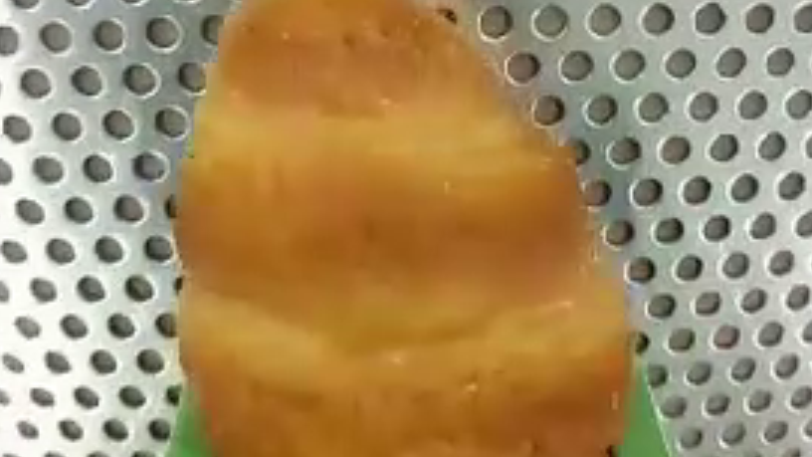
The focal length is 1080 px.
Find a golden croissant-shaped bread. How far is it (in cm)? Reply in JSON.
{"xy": [404, 318], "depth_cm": 10.8}
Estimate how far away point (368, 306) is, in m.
0.11
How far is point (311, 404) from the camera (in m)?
0.11
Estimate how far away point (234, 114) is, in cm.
11.4
